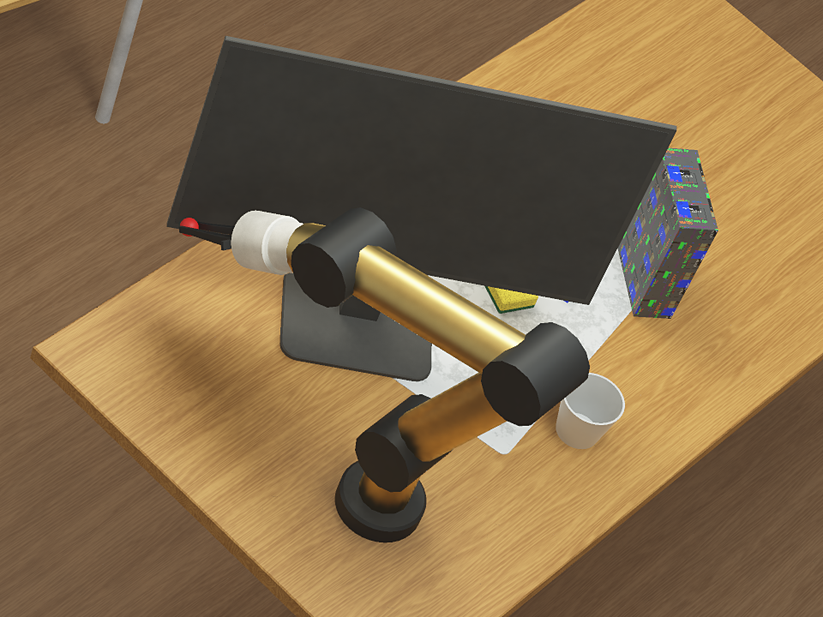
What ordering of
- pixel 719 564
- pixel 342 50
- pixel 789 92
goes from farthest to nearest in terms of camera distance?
pixel 342 50, pixel 719 564, pixel 789 92

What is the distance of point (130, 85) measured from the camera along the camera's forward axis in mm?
5447

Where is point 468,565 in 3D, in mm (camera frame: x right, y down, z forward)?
(77, 348, 3871)

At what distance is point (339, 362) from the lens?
158.14 inches

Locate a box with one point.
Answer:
(668, 236)

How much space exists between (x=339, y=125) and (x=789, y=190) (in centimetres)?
101.0

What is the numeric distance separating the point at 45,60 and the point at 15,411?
2.741 feet

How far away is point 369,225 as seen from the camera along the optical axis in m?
3.639

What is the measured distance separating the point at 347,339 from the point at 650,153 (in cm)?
54.2

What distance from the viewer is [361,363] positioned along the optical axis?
402.5cm

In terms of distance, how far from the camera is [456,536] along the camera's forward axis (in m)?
3.895

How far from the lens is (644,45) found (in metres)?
4.610

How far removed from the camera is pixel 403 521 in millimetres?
3843

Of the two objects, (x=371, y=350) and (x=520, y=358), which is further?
(x=371, y=350)

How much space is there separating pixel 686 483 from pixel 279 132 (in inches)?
65.97

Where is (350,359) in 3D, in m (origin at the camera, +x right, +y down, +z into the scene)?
(-0.086, 0.072, 4.025)

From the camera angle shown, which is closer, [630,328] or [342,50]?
[630,328]

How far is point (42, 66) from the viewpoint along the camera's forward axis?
5.417m
